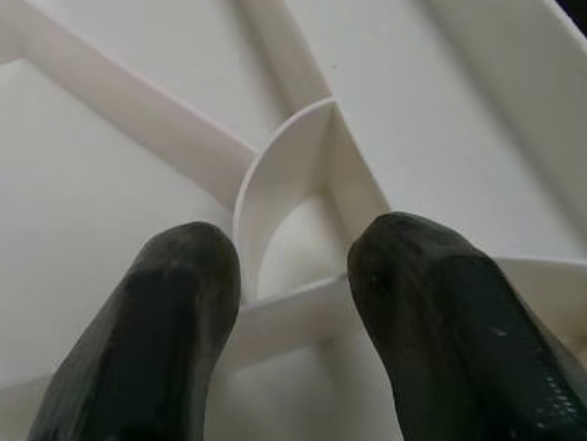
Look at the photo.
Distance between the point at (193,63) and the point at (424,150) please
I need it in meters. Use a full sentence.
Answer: The direct distance between the point at (193,63) and the point at (424,150) works out to 0.061 m.
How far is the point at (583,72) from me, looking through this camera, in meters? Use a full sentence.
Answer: The point at (583,72) appears at a camera distance of 0.133 m.
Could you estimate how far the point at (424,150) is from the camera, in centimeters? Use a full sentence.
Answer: From the viewpoint of this photo, the point at (424,150) is 13.8 cm away.
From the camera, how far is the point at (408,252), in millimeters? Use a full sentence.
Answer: The z-distance from the camera to the point at (408,252) is 82 mm.
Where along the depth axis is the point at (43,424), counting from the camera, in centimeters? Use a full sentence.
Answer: Seen from the camera, the point at (43,424) lies at a depth of 6.3 cm.
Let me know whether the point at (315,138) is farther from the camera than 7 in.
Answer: No.
